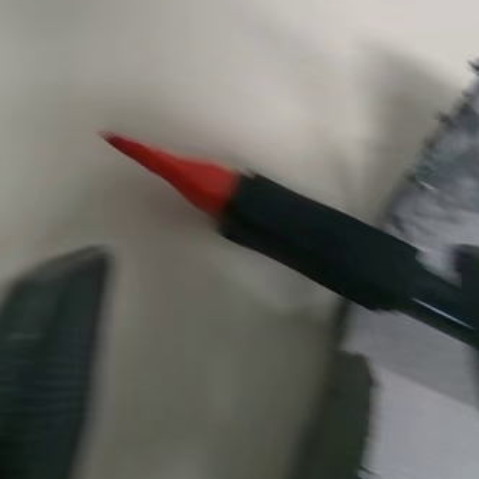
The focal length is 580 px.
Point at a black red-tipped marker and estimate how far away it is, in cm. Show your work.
Position in the image: (310, 244)
Opposite edges: (275, 260), (305, 196)
Apparent size = sqrt((305 - 275)^2 + (260 - 196)^2) = 71 px
Real size ≈ 1.5 cm
Distance from the camera = focal length * real size / apparent size = 580 * 1.5 / 71 = 12.3 cm
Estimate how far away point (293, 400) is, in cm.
11.8
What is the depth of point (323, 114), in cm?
14.1
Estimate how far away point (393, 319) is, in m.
0.127
